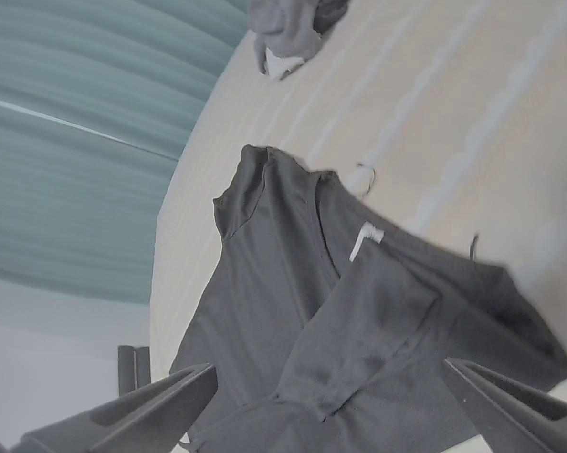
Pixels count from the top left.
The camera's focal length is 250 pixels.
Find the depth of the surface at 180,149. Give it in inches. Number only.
61.1

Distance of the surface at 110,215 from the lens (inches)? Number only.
67.3

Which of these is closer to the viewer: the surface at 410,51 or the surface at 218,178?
surface at 410,51

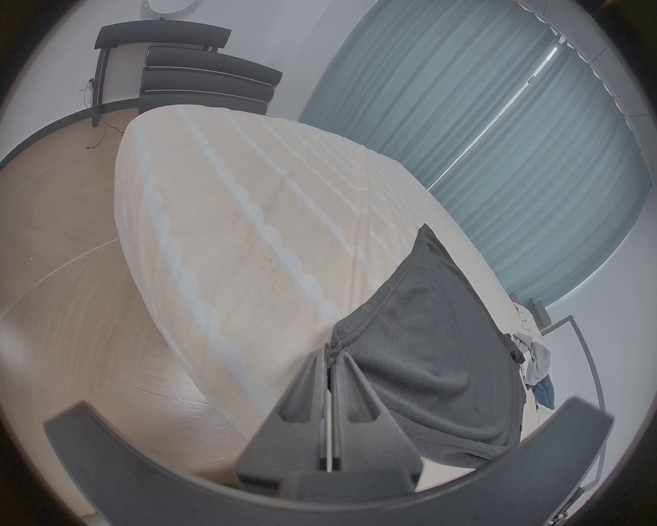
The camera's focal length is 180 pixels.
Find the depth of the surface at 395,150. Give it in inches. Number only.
54.6

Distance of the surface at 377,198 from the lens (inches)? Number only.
14.3

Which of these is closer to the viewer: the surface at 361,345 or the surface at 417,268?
surface at 361,345

